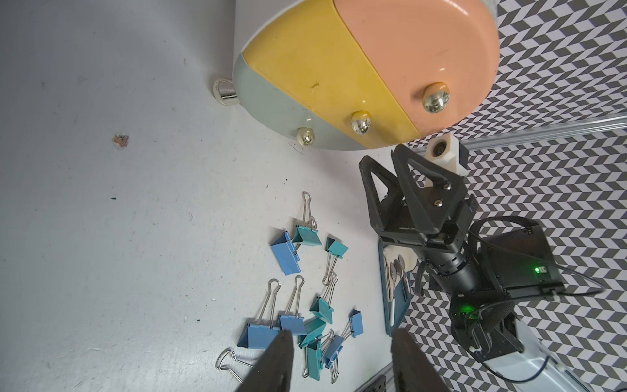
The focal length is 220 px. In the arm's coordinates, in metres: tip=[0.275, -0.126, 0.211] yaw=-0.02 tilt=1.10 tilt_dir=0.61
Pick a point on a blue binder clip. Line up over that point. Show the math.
Blue binder clip: pixel (258, 336)
Where the gripper would land: (154, 280)
Error right in the picture ≈ 0.108 m
Error up in the picture ≈ -0.082 m
Picture right, in the arm's axes = (cos(yaw), sin(yaw)) = (cos(-0.02), sin(-0.02)) = (1.000, -0.020)
Picture up, in the arm's axes = (-sin(yaw), cos(yaw)) = (0.020, 1.000)
Move = error right × picture right + error up × picture up = 0.108 × (1.000, -0.020) + (-0.082) × (0.020, 1.000) = (0.106, -0.084) m
Target = tip + move = (0.275, -0.126) + (0.106, -0.084) = (0.381, -0.210) m
Distance to move = √(0.106² + (-0.084)²) = 0.135 m
Lined up already (within 0.02 m)? 0.135 ≥ 0.02, so no
